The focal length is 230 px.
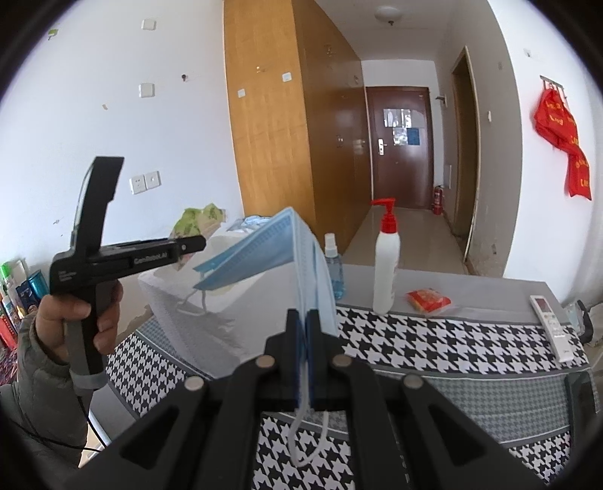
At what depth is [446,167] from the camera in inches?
107.86

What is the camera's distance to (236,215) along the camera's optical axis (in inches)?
64.83

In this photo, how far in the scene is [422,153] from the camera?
300.2 centimetres

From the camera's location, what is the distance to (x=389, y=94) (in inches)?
108.80

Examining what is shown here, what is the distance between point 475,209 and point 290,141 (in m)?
1.628

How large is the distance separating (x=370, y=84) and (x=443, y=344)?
3899 mm

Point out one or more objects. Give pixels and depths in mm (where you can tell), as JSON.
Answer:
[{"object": "blue spray bottle", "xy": [334, 270]}, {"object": "box", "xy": [181, 302], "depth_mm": 207}, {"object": "white pump bottle", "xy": [386, 264], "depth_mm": 343}, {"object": "houndstooth-covered table", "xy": [433, 347], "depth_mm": 297}, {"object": "red packet", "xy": [428, 300], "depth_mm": 367}, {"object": "remote", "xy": [552, 326]}]

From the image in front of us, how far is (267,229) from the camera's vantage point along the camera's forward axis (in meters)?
0.151

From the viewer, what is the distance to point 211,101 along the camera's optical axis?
1202 mm

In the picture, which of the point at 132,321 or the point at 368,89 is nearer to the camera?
the point at 132,321

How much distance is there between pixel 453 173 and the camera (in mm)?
2311

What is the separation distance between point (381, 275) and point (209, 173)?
53.37 inches

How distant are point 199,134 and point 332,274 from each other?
4.298 ft

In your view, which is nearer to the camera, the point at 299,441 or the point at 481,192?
the point at 299,441

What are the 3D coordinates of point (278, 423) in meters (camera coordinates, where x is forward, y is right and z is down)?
(0.226, -0.028, 0.204)

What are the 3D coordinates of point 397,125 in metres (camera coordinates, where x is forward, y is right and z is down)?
(2.967, 1.483, -2.040)

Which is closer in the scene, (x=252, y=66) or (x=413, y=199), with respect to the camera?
(x=252, y=66)

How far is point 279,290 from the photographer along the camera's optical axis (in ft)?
0.851
